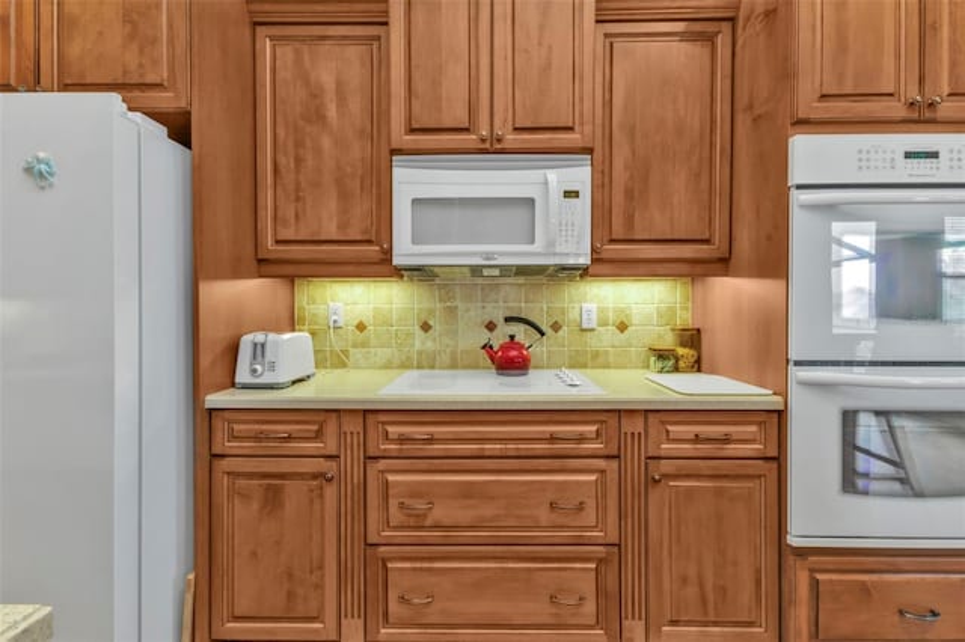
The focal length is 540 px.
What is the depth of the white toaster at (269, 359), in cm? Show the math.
Edges: (236, 360), (314, 360)
Physical span ≈ 26.9 cm
Span in the image = 314 − 236 = 78 px
Distance from the camera = focal length × physical span / span in the image = 540 × 26.9 / 78 = 186.2 cm
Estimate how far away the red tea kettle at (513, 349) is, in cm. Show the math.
Edges: (534, 321), (495, 371)
Physical span ≈ 25.5 cm
Span in the image = √((534 − 495)² + (371 − 321)²) = 63 px
Distance from the camera = focal length × physical span / span in the image = 540 × 25.5 / 63 = 218.6 cm
